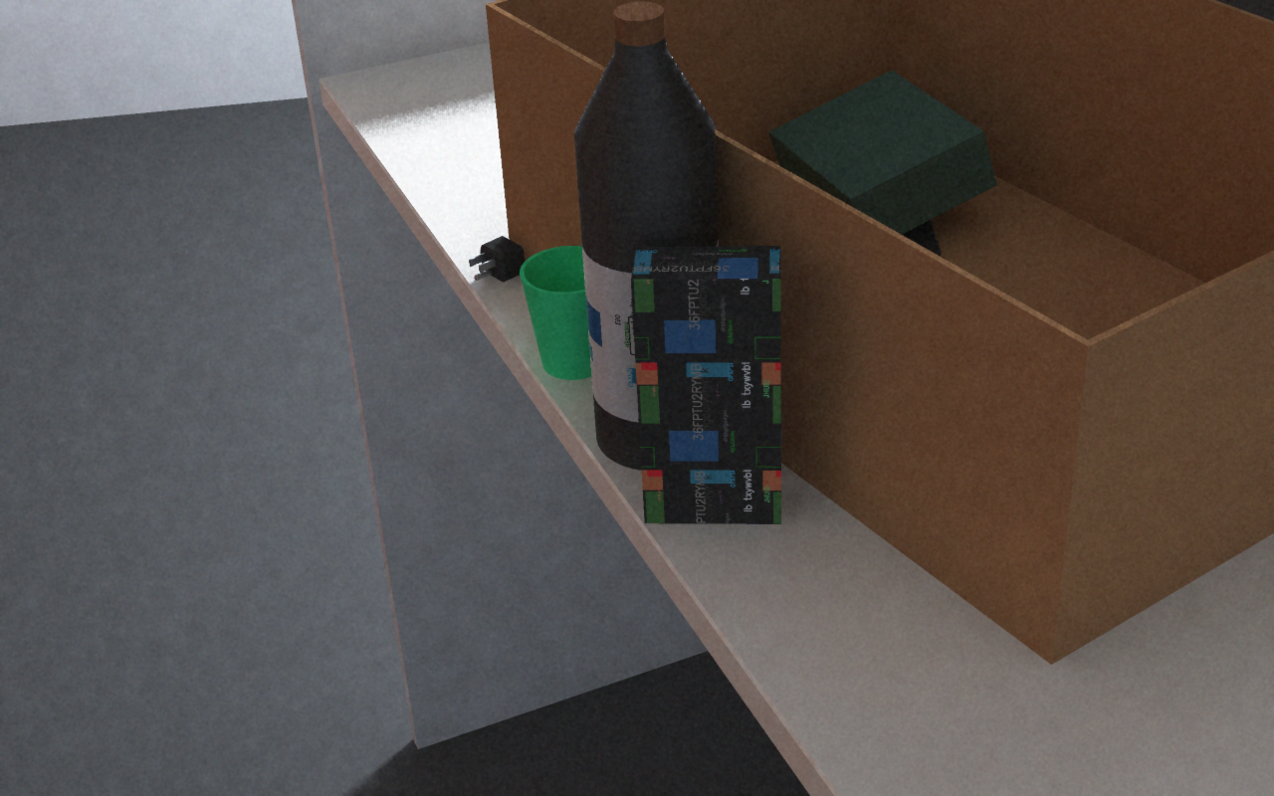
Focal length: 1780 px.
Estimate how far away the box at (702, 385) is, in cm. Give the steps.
Physical size ≈ 8.8 cm
Opposite edges: (637, 385), (780, 385)
Size in pixels = 780 - 637 = 143 px
Depth = focal length × physical size / size in pixels = 1780 × 8.8 / 143 = 109.5 cm
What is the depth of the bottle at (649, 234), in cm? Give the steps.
Physical size ≈ 8.5 cm
Opposite edges: (581, 237), (716, 233)
Size in pixels = √((716 - 581)² + (237 - 233)²) = 135 px
Depth = focal length × physical size / size in pixels = 1780 × 8.5 / 135 = 112.1 cm
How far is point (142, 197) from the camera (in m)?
3.582
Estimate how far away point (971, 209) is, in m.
1.477
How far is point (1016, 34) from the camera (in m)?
1.439
